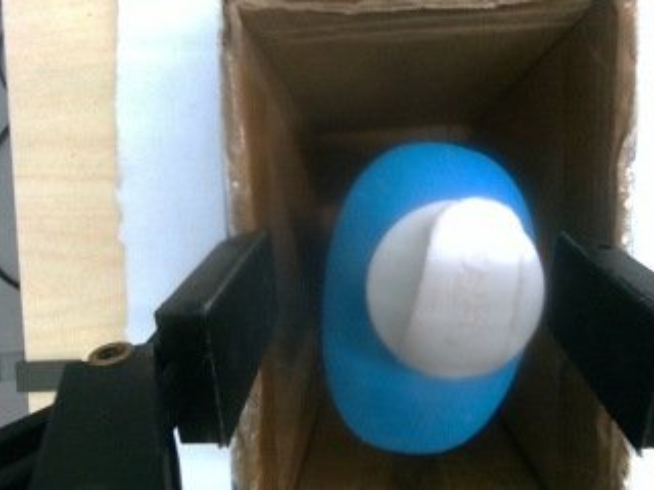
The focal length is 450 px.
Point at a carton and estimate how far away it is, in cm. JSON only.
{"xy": [501, 76], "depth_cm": 16.3}
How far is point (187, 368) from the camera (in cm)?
6.8
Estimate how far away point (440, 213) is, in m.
0.074
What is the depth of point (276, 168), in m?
0.144
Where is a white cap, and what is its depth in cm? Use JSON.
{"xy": [456, 286], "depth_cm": 7.3}
